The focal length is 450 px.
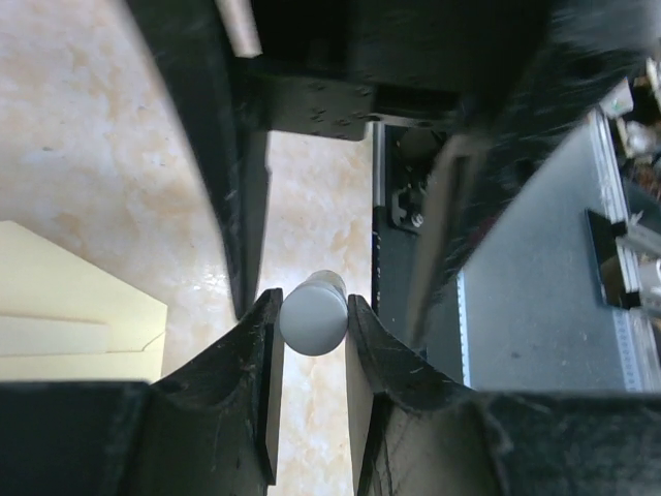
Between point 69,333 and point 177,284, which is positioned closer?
point 69,333

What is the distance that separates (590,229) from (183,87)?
0.787 metres

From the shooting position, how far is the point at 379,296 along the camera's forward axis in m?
0.455

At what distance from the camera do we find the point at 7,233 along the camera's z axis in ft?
0.936

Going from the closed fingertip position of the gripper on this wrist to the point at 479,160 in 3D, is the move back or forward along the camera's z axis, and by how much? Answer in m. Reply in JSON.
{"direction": "back", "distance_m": 0.030}

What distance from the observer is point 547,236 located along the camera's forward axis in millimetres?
666

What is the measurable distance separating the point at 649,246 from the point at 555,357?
0.378 m

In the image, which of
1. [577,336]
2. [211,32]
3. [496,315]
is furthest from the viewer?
[577,336]

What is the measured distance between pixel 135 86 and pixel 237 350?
1.153ft

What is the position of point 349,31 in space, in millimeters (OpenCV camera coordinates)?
(5, -55, 114)

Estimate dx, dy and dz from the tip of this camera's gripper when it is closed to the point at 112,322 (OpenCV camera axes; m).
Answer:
(-0.148, 0.033, 0.158)

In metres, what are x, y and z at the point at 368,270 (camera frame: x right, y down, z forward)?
(0.038, 0.023, 0.459)

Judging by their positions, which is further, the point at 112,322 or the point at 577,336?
the point at 577,336

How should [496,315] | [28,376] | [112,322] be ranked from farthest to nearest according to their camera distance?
[496,315] → [112,322] → [28,376]

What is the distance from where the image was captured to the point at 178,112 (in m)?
0.119

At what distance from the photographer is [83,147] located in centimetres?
33.1

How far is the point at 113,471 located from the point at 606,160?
101.0 centimetres

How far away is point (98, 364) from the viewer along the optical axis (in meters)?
0.295

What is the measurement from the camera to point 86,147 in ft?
1.091

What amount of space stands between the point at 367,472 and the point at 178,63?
0.100 meters

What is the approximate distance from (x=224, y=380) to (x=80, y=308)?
270mm

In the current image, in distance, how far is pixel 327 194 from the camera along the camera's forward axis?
0.458 meters

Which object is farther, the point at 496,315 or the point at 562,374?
the point at 562,374

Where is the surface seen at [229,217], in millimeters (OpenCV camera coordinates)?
(-32, -10, 141)

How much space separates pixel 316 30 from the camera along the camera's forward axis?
5.12 inches

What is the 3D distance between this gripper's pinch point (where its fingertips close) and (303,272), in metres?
0.265

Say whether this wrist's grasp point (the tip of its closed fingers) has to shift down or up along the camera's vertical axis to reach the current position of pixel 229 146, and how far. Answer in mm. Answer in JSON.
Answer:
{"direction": "up", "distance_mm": 48}
